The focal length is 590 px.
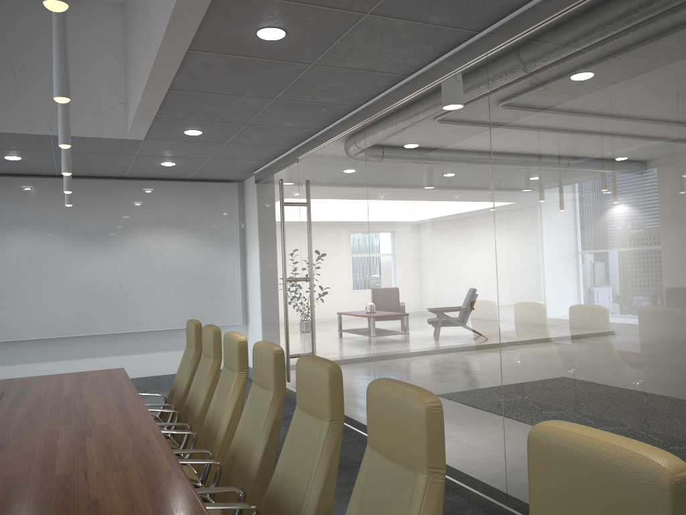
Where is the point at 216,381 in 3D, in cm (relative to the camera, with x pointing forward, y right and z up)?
(478, -102, -100)

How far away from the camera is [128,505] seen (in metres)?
2.40

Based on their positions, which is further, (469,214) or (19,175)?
(19,175)

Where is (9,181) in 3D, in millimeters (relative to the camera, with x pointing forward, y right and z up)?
(9002, -5060, 1152)

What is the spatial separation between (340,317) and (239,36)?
3.51 meters

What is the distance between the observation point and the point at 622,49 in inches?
128

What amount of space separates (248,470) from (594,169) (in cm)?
261

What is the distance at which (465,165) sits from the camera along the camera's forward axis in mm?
4588

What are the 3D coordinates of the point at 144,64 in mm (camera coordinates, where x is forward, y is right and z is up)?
(5170, -1729, 1676)

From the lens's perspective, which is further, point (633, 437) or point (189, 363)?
point (189, 363)

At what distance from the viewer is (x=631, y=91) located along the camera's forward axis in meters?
3.22

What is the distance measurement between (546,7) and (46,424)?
13.7 feet

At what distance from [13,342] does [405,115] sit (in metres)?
7.24

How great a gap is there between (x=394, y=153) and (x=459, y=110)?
1.04 meters

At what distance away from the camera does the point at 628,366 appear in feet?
10.8

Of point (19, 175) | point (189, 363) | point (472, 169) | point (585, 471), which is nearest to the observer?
point (585, 471)

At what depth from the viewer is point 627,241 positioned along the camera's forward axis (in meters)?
3.27

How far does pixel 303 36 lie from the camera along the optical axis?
14.0 ft

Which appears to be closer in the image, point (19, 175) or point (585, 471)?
point (585, 471)

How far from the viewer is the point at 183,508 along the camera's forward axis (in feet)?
7.72

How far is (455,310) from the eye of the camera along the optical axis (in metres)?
4.76

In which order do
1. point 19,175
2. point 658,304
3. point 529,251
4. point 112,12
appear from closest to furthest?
point 658,304, point 529,251, point 112,12, point 19,175

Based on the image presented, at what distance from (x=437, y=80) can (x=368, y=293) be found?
2.29 metres
